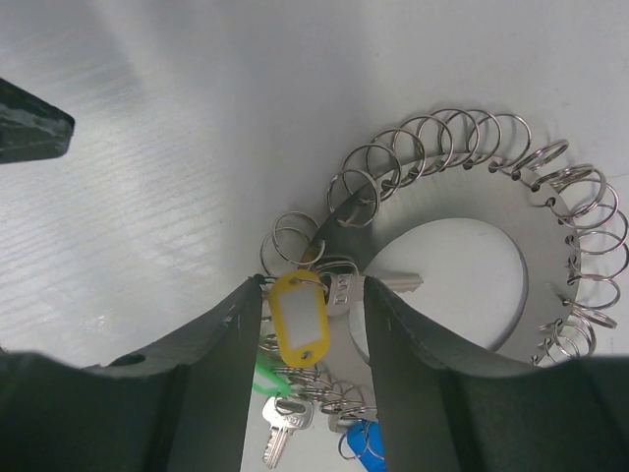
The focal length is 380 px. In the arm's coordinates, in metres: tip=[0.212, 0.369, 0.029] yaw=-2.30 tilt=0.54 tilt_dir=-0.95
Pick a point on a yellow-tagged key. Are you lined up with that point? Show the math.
Yellow-tagged key: at (297, 315)
Going straight down, the gripper lands at: (311, 285)
Offset right in the picture ≈ -0.006 m
Offset up in the picture ≈ -0.012 m
Picture right, in the arm's axes = (cos(yaw), sin(yaw)) = (cos(-2.30), sin(-2.30)) = (-0.666, -0.746)
Picture up, in the arm's axes = (-sin(yaw), cos(yaw)) = (0.746, -0.666)
Move = offset right * picture right + offset up * picture up = -0.006 * (-0.666, -0.746) + (-0.012) * (0.746, -0.666) = (-0.005, 0.012) m
Target = tip + move = (0.212, 0.369) + (-0.005, 0.012) = (0.207, 0.381) m
Distance to move = sqrt((-0.005)^2 + 0.012^2) = 0.013 m
Lined up (within 0.02 m)? 0.013 < 0.02, so yes
